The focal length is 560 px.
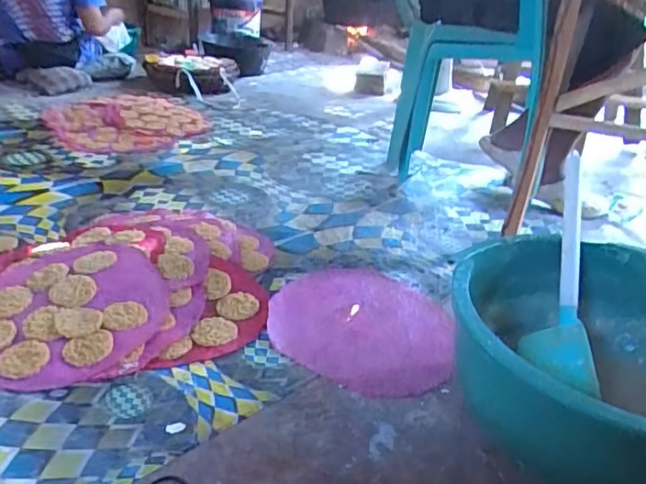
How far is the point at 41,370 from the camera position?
0.84 metres

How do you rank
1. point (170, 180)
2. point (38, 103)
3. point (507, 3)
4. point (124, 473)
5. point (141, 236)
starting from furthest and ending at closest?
1. point (38, 103)
2. point (170, 180)
3. point (507, 3)
4. point (141, 236)
5. point (124, 473)

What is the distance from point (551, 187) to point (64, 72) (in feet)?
6.37

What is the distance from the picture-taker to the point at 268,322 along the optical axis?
986 millimetres

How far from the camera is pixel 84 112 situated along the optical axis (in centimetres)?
208.9

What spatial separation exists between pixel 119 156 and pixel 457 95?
1586 millimetres

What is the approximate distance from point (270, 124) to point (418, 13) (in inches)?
33.18

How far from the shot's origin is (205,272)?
3.568 ft

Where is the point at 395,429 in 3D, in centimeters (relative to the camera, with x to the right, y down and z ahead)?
(10.0, 25.9, 77.8)

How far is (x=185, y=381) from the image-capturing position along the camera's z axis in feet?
2.80

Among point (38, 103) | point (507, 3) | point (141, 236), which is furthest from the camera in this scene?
point (38, 103)

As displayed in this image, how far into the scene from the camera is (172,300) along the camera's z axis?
3.317ft

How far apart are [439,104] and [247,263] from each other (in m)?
1.59

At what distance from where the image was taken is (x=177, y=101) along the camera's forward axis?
249.0 cm

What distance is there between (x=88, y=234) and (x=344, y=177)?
2.518 feet

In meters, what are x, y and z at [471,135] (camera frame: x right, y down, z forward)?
(0.593, -0.427, 2.252)

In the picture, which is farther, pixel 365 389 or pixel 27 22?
pixel 27 22

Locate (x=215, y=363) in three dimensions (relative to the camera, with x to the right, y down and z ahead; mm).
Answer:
(-170, 192, 888)

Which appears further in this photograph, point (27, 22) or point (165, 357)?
point (27, 22)

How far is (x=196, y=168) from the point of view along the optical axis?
1680 mm

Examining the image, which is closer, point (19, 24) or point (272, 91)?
point (19, 24)

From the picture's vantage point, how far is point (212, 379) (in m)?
0.85

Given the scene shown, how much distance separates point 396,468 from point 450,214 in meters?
0.87
